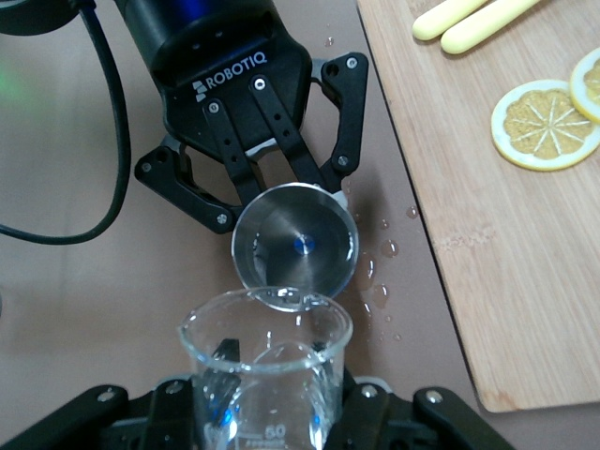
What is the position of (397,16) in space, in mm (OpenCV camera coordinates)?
(73, -162, 277)

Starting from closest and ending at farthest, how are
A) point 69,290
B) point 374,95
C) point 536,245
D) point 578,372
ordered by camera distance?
point 578,372 → point 536,245 → point 374,95 → point 69,290

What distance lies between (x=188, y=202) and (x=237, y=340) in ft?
0.24

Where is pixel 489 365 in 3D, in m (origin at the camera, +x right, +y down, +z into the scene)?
(0.099, 0.073, 0.190)

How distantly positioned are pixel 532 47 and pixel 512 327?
177mm

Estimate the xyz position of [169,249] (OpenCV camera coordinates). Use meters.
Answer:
(-0.117, 0.020, 0.318)

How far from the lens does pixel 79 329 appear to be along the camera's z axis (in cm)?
33.2

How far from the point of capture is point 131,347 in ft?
0.99

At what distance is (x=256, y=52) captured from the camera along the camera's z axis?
178 millimetres

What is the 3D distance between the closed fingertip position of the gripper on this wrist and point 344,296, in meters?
0.09

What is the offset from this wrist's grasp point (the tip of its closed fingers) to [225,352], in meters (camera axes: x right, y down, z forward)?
(-0.020, -0.010, -0.021)

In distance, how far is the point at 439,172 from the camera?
0.756 feet

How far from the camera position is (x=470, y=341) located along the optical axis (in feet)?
0.65

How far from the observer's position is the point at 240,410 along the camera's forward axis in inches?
4.04

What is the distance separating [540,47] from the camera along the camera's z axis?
0.23 m

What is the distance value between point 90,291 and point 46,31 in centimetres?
22.6

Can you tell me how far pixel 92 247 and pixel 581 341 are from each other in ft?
1.28

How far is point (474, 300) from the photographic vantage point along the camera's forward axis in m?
0.20

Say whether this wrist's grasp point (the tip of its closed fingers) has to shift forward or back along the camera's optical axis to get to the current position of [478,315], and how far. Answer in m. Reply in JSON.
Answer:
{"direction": "forward", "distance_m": 0.035}

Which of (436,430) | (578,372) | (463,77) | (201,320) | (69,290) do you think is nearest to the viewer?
(436,430)

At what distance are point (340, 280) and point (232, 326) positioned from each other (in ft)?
0.16

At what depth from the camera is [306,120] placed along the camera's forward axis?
0.30 metres

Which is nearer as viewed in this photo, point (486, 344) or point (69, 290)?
point (486, 344)

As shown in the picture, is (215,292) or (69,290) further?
(69,290)

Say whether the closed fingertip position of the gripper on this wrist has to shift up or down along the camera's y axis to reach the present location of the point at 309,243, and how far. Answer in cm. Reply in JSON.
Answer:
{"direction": "up", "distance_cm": 5.3}

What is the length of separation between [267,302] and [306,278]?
0.02 m

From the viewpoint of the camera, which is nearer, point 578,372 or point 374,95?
point 578,372
